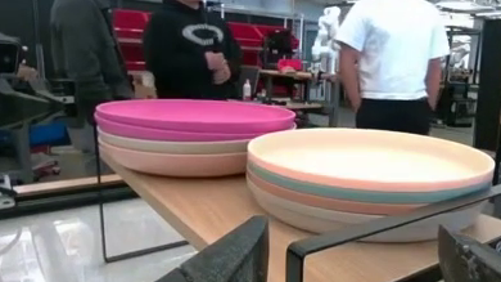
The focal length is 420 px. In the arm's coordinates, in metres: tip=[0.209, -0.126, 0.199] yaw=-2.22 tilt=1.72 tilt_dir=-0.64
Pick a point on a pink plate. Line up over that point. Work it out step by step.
Pink plate: at (184, 165)
Where the gripper would land: below the image
Gap right in the image ≈ -0.110 m
Gap up in the image ≈ 0.231 m
Image right, in the arm's axes = (cos(yaw), sin(yaw)) = (cos(-2.22), sin(-2.22)) = (-0.605, -0.797)
Image up, in the arm's axes = (-sin(yaw), cos(yaw)) = (0.797, -0.605)
Move = gap right * image right + gap up * image up = -0.110 * (-0.605, -0.797) + 0.231 * (0.797, -0.605) = (0.251, -0.052) m
Target = tip + move = (0.209, -0.126) + (0.251, -0.052) = (0.460, -0.178) m
Length of the move = sqrt(0.251^2 + (-0.052)^2) = 0.256 m
Lined up before moving (within 0.02 m)? 0.256 >= 0.02, so no
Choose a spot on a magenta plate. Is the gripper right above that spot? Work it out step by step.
Magenta plate: at (123, 130)
Where the gripper would land: below the image
Gap right in the image ≈ -0.163 m
Gap up in the image ≈ 0.239 m
Image right, in the arm's axes = (cos(yaw), sin(yaw)) = (cos(-2.22), sin(-2.22)) = (-0.605, -0.797)
Image up, in the arm's axes = (-sin(yaw), cos(yaw)) = (0.797, -0.605)
Move = gap right * image right + gap up * image up = -0.163 * (-0.605, -0.797) + 0.239 * (0.797, -0.605) = (0.289, -0.015) m
Target = tip + move = (0.209, -0.126) + (0.289, -0.015) = (0.498, -0.141) m
Length of the move = sqrt(0.289^2 + (-0.015)^2) = 0.289 m
Lined up (within 0.02 m)? 0.289 >= 0.02, so no
